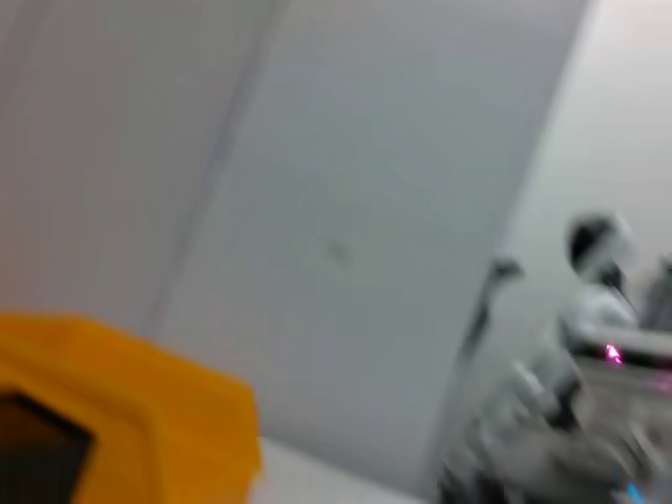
Does the surface at x=596, y=149 appear closer to the camera than the surface at x=373, y=277 in this picture?
no
What's the camera depth reading for the surface at x=151, y=292? Roughly is fine. Tell me briefly.
Maybe 0.71 m.
Checking: how far is the surface at x=390, y=243 from my camera right now? Roughly is fine. Tell me briefly.
0.85 m or so.
How far off is the surface at x=151, y=292 from the surface at x=596, y=149? Roughly is fine. Tell me briefly.
Looks like 2.12 m.
distance from camera to the surface at x=447, y=395? Roughly is fine. Tell me briefly.
It's 0.82 m away.
From the camera, how far is the surface at x=190, y=248? Roughly is fine. Tell me briefly.
It's roughly 0.75 m from the lens.
How far off is the surface at x=382, y=386 from whoever took this picture? Roughly is fine. Tell me briefly.
I'd say 0.84 m.
